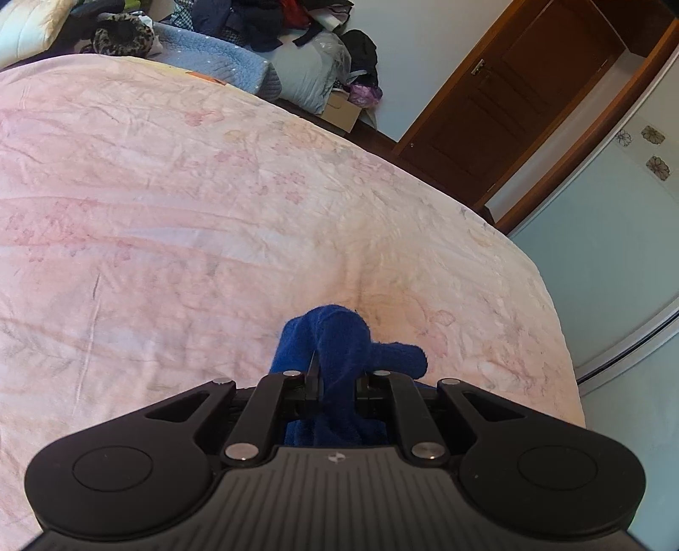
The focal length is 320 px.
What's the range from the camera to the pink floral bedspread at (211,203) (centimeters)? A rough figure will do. Approximately 30 cm.
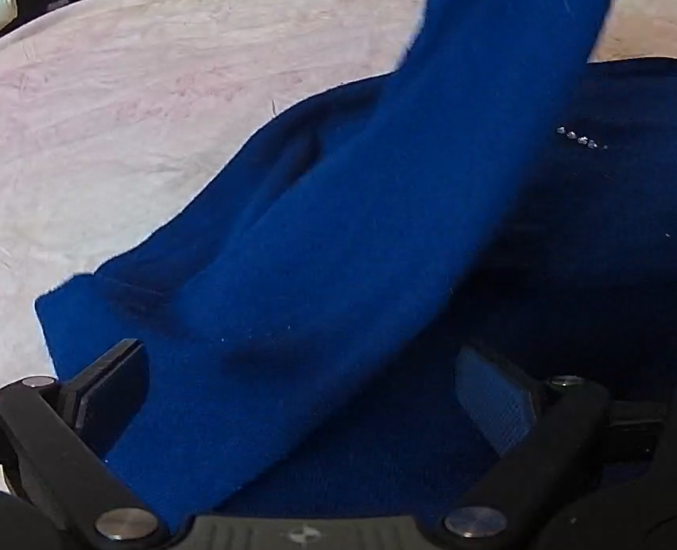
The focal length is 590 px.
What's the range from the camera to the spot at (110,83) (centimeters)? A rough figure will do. Approximately 45 cm.
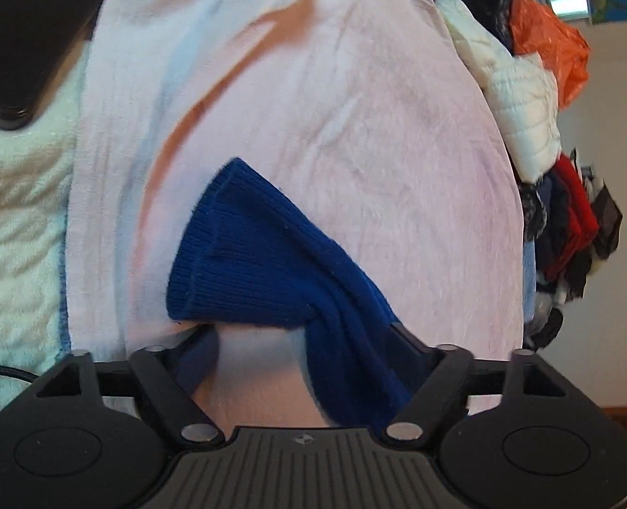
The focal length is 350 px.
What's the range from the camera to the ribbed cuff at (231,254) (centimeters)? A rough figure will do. Approximately 13 cm.
